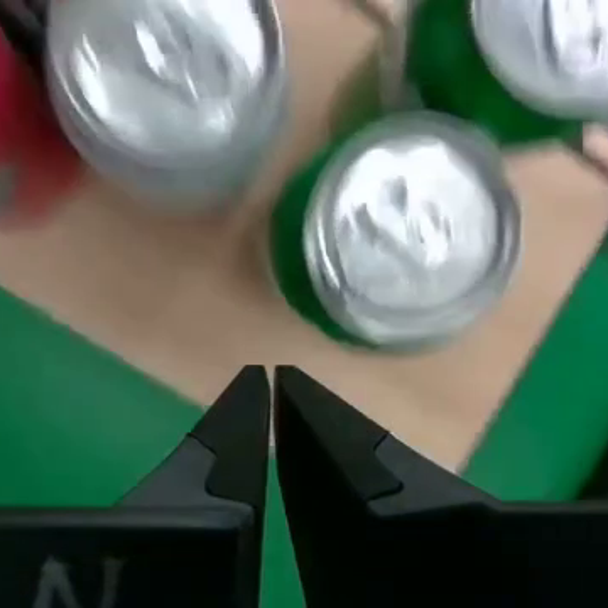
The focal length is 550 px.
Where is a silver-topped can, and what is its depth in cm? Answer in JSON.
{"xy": [394, 228], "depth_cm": 13.4}
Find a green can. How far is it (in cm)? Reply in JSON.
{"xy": [529, 66], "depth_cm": 13.4}
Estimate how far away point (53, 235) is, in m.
0.249
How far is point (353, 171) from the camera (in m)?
0.133
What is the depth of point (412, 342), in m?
0.139
